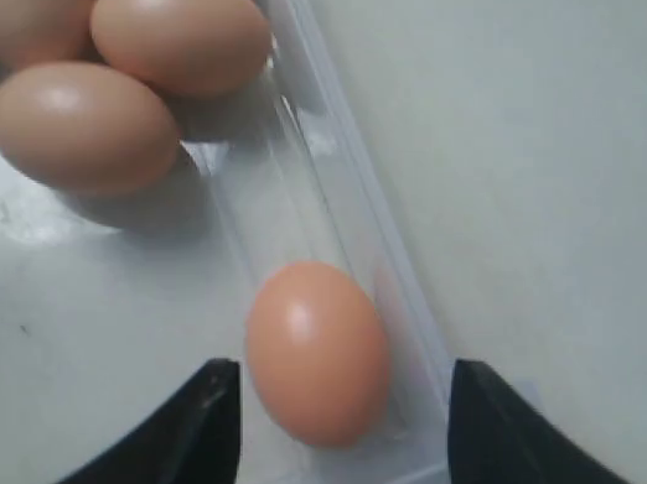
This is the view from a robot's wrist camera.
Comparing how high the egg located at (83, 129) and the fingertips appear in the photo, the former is higher.
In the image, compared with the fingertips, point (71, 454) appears lower.
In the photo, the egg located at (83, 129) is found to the left of the gripper.
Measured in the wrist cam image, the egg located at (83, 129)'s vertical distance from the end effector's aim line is 4.0 cm up.
